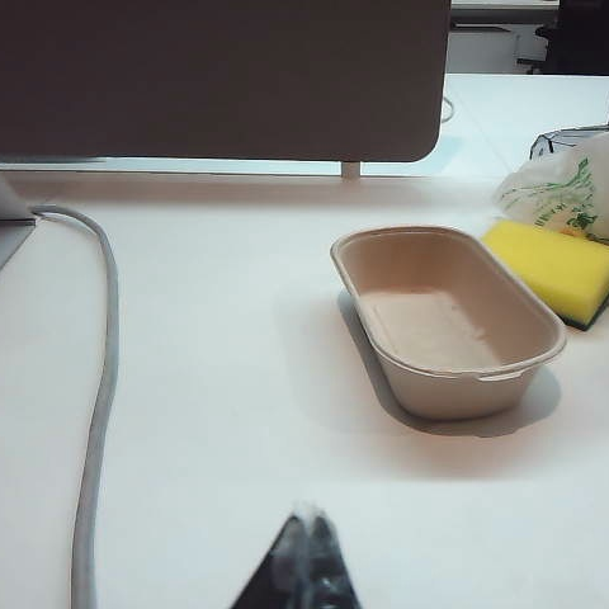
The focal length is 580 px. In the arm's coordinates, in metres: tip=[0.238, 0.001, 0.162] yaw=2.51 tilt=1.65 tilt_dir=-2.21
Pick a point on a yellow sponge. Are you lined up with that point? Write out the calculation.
Yellow sponge: pixel (571, 272)
Spot straight below the gripper: below the image
Error right in the image ≈ 0.154 m
Error up in the image ≈ 0.317 m
Image right, in the arm's axes = (cos(yaw), sin(yaw)) = (cos(2.51), sin(2.51)) = (-0.807, 0.590)
Image up, in the arm's axes = (-sin(yaw), cos(yaw)) = (-0.590, -0.807)
Move = error right × image right + error up × image up = 0.154 × (-0.807, 0.590) + 0.317 × (-0.590, -0.807) = (-0.311, -0.165) m
New position = tip + move = (0.238, 0.001) + (-0.311, -0.165) = (-0.073, -0.164) m
Distance to move = √((-0.311)² + (-0.165)²) = 0.352 m
Lined up (within 0.02 m)? 0.352 ≥ 0.02, so no
